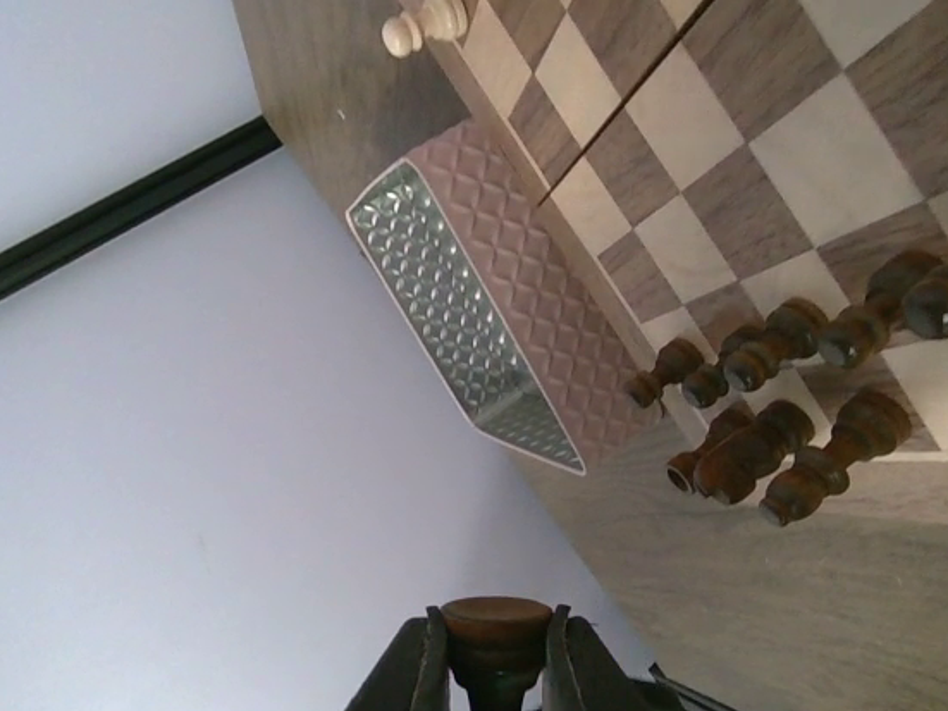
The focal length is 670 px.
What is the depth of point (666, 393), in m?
0.265
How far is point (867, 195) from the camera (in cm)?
13.9
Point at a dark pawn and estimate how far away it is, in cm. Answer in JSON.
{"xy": [873, 426], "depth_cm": 16.7}
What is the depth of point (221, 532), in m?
0.680
